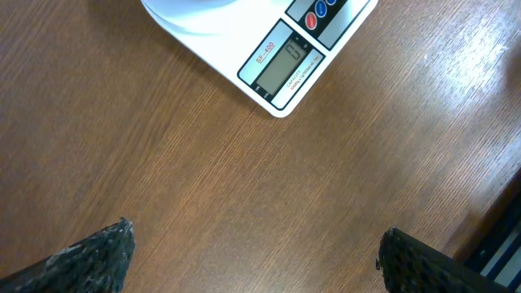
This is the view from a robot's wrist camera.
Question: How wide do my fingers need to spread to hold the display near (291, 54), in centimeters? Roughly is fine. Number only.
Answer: 2

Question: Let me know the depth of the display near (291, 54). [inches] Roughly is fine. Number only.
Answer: 10

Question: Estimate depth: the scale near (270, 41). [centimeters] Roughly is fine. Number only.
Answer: 25

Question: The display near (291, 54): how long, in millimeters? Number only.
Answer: 52

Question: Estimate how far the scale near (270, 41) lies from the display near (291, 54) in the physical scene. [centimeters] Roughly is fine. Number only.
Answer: 2

